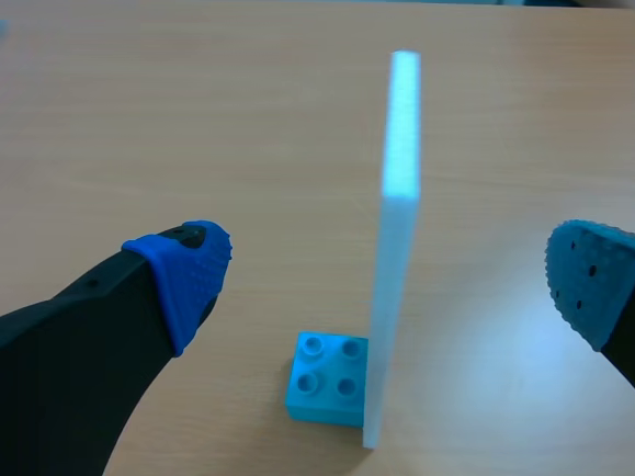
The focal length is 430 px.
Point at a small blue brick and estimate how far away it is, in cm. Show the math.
Pixel: (328, 381)
Endpoints: (323, 422), (333, 335)
Apparent size = sqrt((333 - 323)^2 + (422 - 335)^2) = 88 px
Actual size ≈ 3.5 cm
Depth = focal length * actual size / apparent size = 430 * 3.5 / 88 = 17.1 cm
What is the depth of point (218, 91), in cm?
33.1
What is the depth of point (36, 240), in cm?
23.4
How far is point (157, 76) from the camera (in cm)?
34.2
